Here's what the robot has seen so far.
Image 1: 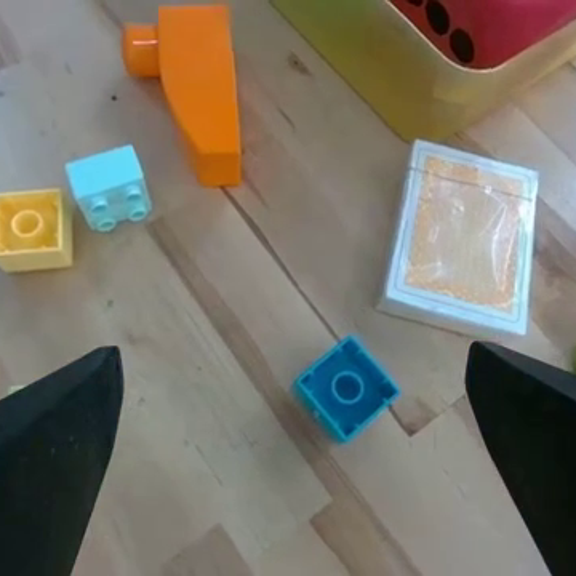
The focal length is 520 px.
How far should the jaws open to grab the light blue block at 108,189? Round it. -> I'd estimate 0.03 m.
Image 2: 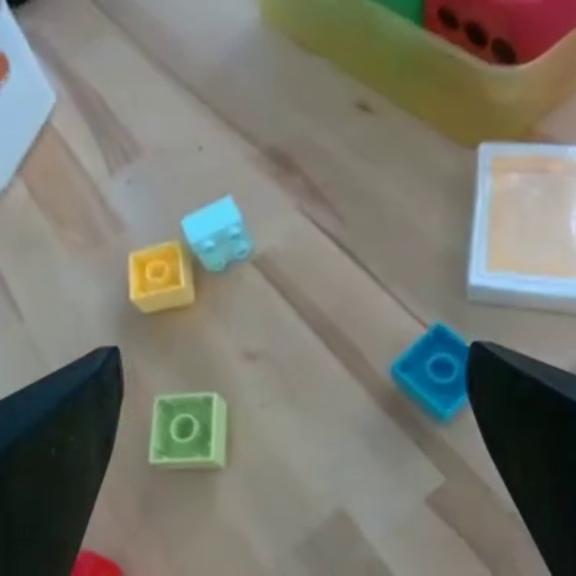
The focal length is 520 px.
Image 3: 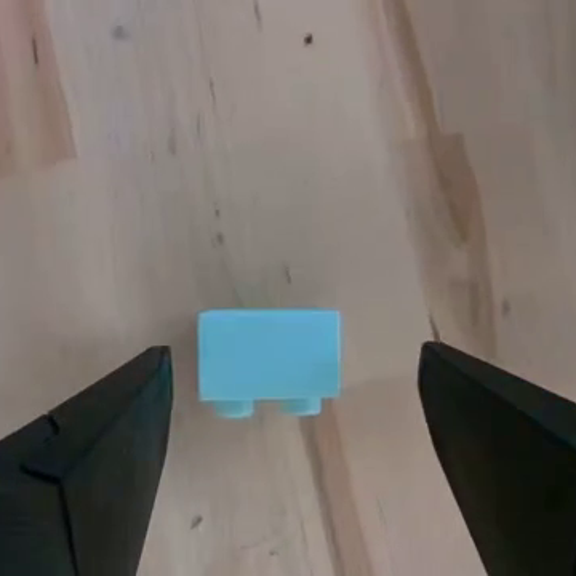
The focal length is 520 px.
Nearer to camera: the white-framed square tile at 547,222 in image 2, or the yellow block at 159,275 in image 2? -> Should be the white-framed square tile.
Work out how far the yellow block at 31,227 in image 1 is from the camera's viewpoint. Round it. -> It's 0.24 m away.
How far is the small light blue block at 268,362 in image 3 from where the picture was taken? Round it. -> 0.12 m, roughly.
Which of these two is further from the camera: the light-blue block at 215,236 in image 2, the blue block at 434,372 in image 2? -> The light-blue block is deeper.
